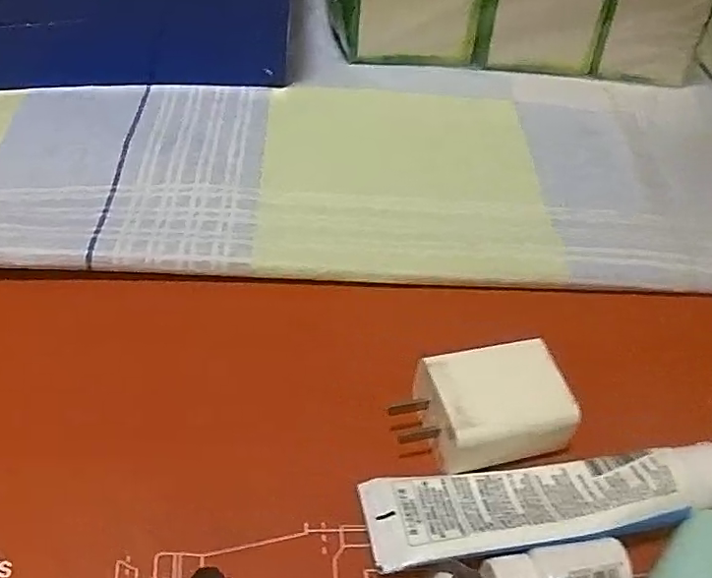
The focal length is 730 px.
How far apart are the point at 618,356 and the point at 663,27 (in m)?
0.259

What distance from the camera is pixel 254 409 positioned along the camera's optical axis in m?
0.272

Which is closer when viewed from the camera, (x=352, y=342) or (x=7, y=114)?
(x=352, y=342)

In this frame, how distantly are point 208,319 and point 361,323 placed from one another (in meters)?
0.063

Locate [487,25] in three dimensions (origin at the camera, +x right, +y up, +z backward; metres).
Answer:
(0.080, 0.165, -0.431)

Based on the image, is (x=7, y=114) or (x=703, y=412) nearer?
(x=703, y=412)

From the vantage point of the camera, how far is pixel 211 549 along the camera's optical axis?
0.760 feet

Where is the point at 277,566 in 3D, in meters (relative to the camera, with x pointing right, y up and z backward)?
(-0.026, -0.091, -0.230)

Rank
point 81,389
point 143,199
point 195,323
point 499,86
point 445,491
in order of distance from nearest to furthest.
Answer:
point 445,491 → point 81,389 → point 195,323 → point 143,199 → point 499,86

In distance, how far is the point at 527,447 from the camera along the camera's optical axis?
25.8 cm

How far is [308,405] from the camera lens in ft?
0.904

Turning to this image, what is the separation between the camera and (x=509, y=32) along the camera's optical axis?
0.435 metres

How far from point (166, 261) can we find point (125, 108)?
129mm

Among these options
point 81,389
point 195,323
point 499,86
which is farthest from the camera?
point 499,86

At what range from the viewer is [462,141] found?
395 mm

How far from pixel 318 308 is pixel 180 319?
0.189ft

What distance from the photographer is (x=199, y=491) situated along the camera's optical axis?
24.6cm

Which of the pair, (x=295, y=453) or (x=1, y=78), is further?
(x=1, y=78)

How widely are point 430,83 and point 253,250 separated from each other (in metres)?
0.180

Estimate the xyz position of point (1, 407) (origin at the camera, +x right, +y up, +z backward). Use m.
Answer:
(-0.139, -0.042, -0.261)

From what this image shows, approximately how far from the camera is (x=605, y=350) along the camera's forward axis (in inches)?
12.15

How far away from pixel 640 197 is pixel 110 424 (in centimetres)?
29.3

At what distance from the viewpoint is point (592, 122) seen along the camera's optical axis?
1.398 ft
